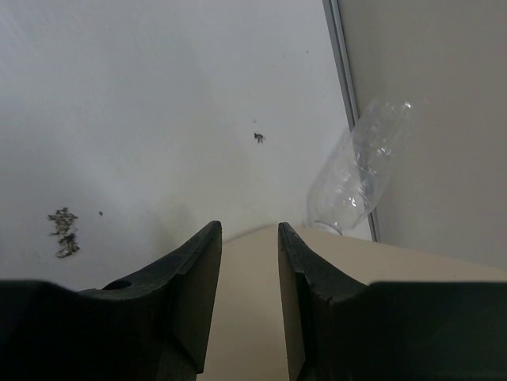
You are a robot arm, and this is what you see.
Prompt: So in this frame, is the gripper off to the right or the left of the aluminium rail @ column 341, row 87?
A: right
B: left
Response: B

Prompt: From the camera's view, to reach the aluminium rail @ column 341, row 87, which way must the cream-beige bin @ column 245, row 317 travel horizontally?
A: right
B: left
Response: A

Prompt: Compared to the cream-beige bin @ column 245, row 317, is the aluminium rail @ column 341, row 87 down or up on screen?
A: up
B: down
Response: A

Prompt: which direction in depth does the cream-beige bin @ column 245, row 317 travel to get to the aluminium rail @ column 341, row 87: farther from the camera or closer to it?
A: farther
B: closer
Response: A

